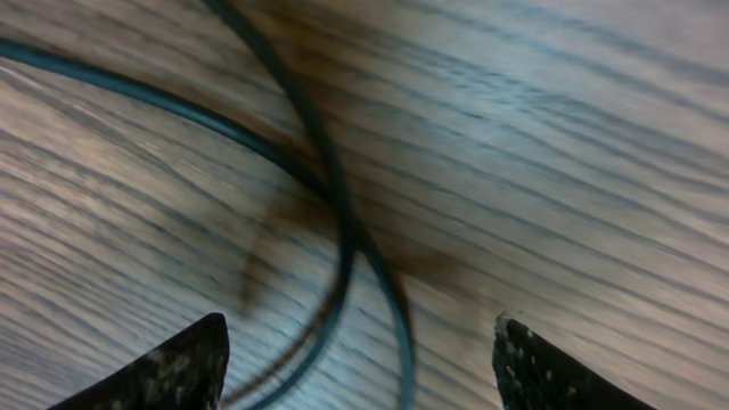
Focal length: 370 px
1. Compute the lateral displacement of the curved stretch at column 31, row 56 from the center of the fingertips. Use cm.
8.1cm to the left
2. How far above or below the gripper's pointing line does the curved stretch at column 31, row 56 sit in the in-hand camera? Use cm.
6.5cm up
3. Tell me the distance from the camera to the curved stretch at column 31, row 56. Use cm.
9.0cm
